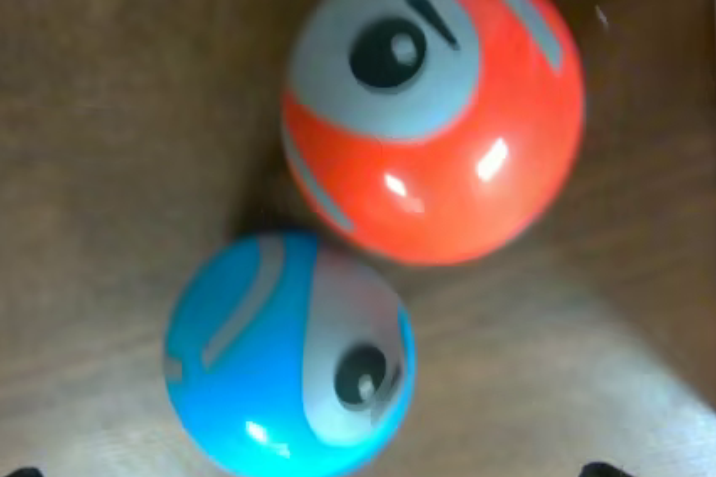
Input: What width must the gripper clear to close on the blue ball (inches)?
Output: Around 2.2in.
